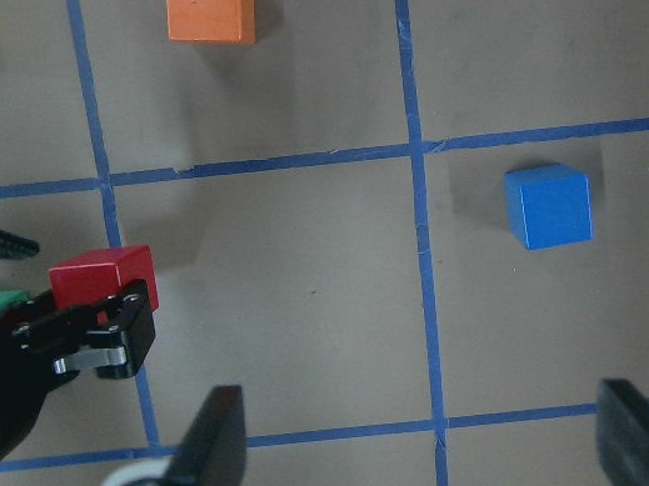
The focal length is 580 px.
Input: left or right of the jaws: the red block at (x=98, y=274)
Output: left
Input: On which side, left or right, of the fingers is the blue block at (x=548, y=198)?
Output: right
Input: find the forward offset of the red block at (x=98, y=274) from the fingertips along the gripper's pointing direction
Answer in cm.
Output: 20.0
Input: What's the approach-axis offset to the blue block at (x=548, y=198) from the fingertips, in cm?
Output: 25.6
